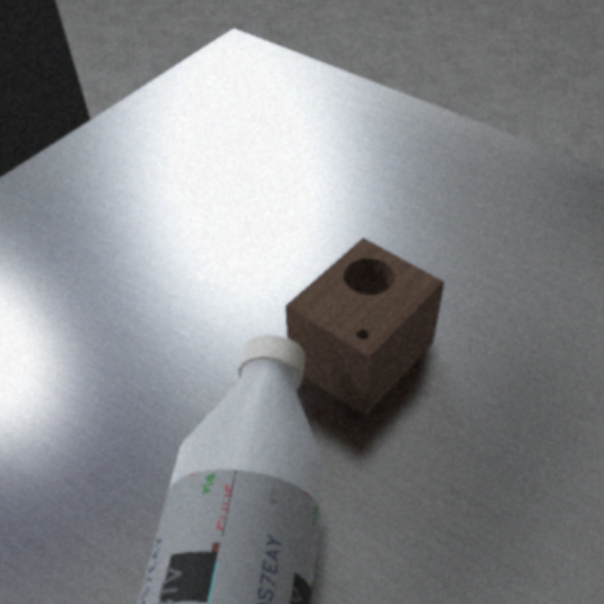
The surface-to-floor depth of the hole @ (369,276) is 0.6 inches.
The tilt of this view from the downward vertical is 42°.
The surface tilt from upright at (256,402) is 65°.
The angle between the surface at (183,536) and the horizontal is 29°.
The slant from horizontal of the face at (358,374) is 90°.
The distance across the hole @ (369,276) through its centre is 1.0 inches.
